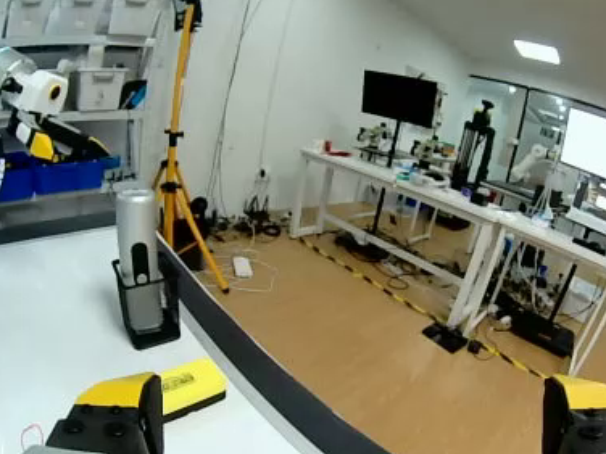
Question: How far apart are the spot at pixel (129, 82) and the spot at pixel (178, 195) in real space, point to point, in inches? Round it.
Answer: 30 in

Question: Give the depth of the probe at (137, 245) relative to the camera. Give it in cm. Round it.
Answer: 37 cm

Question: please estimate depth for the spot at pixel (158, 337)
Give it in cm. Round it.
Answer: 41 cm

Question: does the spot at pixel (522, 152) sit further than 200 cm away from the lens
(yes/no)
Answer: Yes

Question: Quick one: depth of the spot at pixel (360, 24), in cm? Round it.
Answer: 316 cm

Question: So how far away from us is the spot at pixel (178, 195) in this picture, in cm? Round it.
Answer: 192 cm

